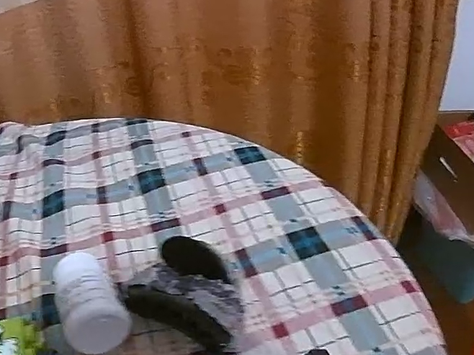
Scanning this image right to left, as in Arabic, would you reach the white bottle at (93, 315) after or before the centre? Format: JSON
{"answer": "after"}
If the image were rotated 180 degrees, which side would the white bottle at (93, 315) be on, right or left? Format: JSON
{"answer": "right"}
